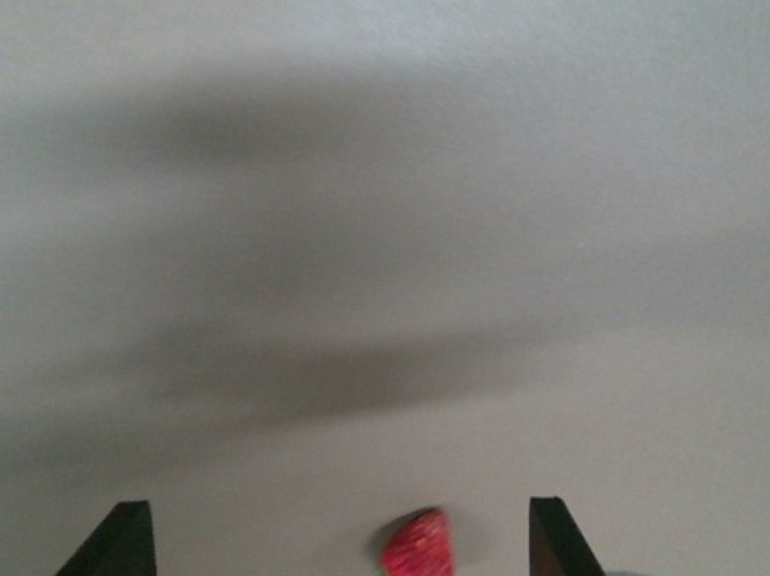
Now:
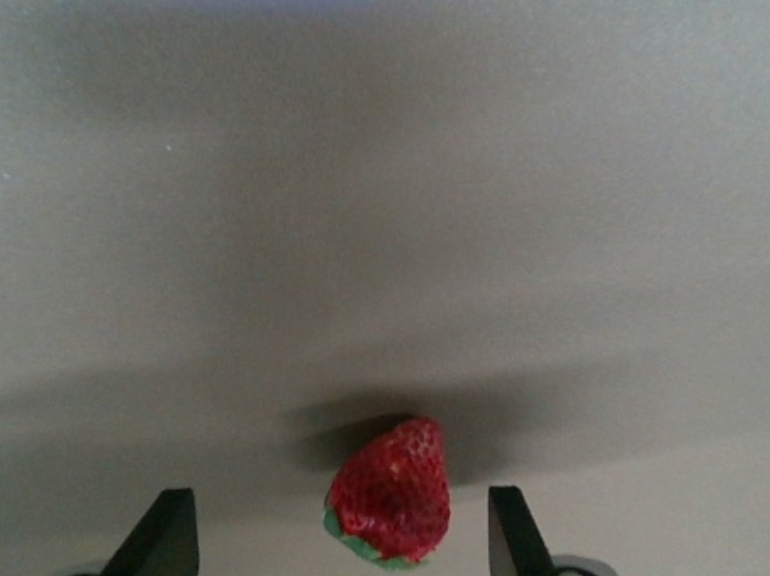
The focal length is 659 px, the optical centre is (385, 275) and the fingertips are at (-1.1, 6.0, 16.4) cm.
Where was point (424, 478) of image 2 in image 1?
[439, 549]
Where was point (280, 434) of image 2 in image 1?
[336, 531]
